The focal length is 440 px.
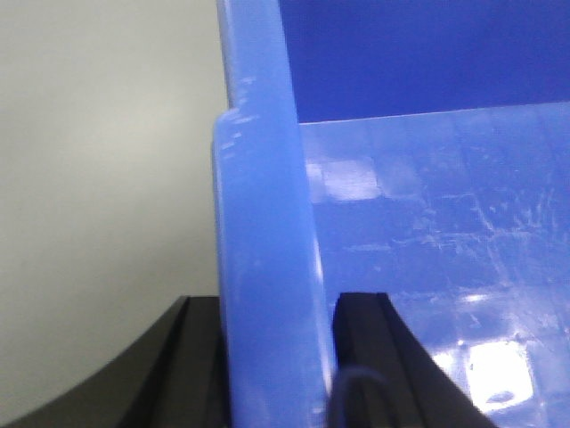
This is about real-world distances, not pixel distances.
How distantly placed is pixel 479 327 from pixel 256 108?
22.7cm

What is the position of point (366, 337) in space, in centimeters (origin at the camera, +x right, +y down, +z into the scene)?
(1.8, 2.7, 8.5)

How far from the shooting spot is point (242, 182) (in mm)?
88

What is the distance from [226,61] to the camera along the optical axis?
0.340 ft

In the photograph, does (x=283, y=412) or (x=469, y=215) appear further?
(x=469, y=215)

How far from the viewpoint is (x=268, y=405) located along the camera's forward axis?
73 millimetres

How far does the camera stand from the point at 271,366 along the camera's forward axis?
0.249 ft

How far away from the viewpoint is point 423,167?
29.8 centimetres

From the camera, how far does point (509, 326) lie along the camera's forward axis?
262 mm

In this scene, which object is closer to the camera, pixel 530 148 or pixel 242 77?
pixel 242 77

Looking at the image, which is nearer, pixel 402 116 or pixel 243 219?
pixel 243 219

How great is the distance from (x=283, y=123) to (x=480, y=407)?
8.96 inches

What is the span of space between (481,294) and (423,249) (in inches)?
1.65

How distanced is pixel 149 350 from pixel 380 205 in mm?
225

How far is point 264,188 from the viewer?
0.088 meters

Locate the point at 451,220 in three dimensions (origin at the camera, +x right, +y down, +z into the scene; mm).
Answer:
(113, 17, 285)

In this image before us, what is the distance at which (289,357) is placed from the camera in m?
0.076
